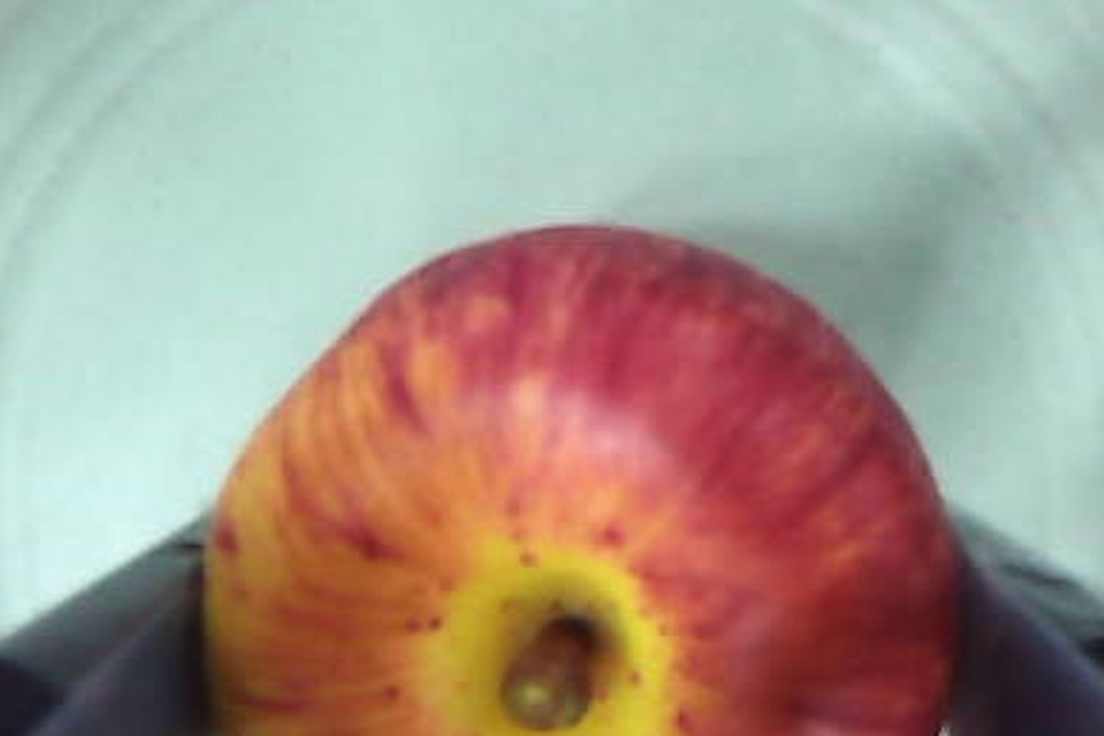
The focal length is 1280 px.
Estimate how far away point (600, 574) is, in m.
0.103
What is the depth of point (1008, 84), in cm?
16.5
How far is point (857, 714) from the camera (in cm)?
10.1
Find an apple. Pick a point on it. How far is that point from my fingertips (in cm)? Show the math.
Where the fingertips would meet: pixel (586, 537), depth ≈ 13.4 cm
Apple: pixel (580, 566), depth ≈ 10.3 cm
Ahead = object depth - fingertip depth = 10.3 - 13.4 = -3.1 cm
Right of the fingertips ≈ 0.0 cm
Down from the fingertips ≈ -0.4 cm
Straight-line distance = √(ahead² + right² + down²) = √((-3.1)² + 0.0² + (-0.4)²) = 3.1 cm
